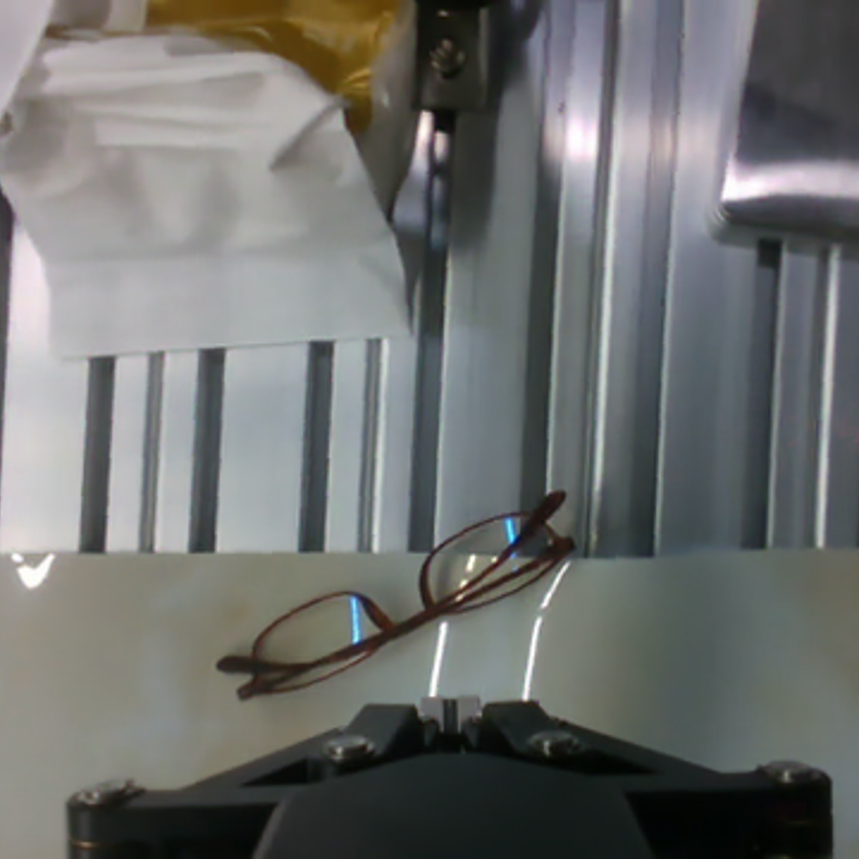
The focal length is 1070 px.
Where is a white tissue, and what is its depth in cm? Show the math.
Pixel: (184, 177)
Edges: (13, 202), (367, 179)
Apparent span = sqrt((367 - 13)^2 + (202 - 179)^2) = 355 px
Actual span ≈ 12.3 cm
Depth = focal length * actual span / apparent span = 1070 * 12.3 / 355 = 37.1 cm
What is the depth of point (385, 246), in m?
0.374
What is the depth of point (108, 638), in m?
0.392
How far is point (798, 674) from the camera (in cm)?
38.3
